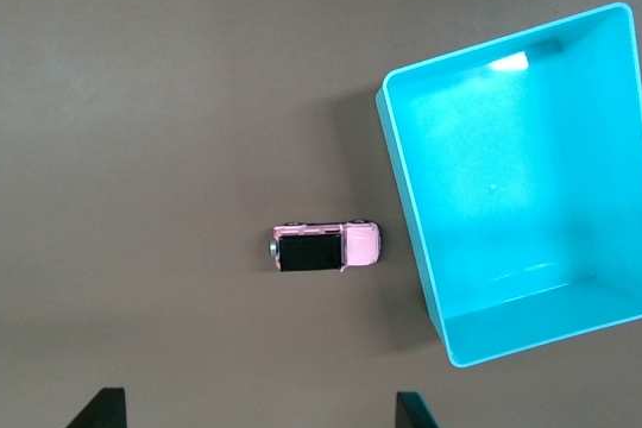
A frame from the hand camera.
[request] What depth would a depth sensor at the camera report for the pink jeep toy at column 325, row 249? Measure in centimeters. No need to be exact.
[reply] Estimated at 53 cm.
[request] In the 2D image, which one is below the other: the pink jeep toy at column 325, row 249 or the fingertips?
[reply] The fingertips appear below the pink jeep toy at column 325, row 249 in the 2D image.
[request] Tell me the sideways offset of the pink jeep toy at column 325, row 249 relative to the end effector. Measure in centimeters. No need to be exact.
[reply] That's 5 cm right.
